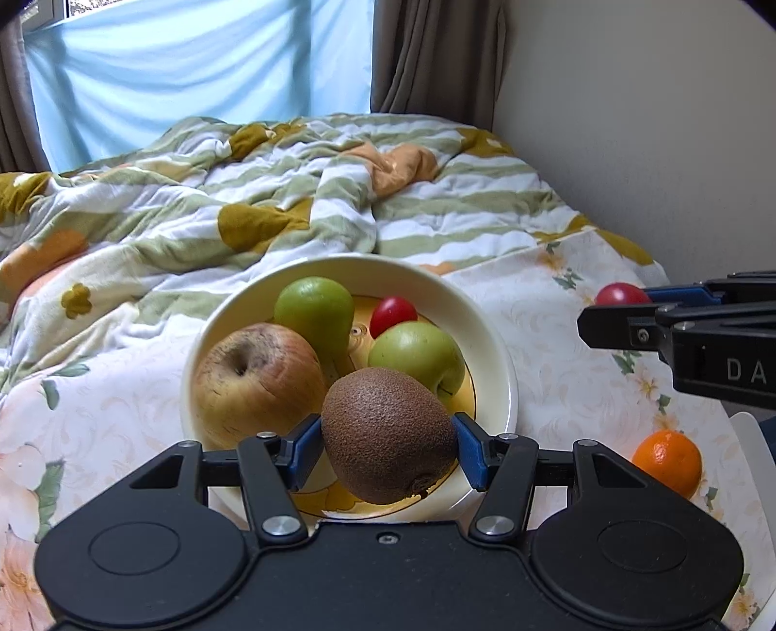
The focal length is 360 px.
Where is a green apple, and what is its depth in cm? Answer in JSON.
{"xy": [417, 355], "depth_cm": 18.8}
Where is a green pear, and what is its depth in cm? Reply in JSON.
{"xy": [318, 311], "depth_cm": 20.4}
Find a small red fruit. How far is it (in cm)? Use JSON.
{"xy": [393, 313], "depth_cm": 23.7}
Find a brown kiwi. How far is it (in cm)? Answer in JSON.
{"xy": [388, 432], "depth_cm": 11.8}
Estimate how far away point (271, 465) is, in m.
0.087
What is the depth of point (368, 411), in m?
0.123
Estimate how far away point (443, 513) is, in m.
0.158
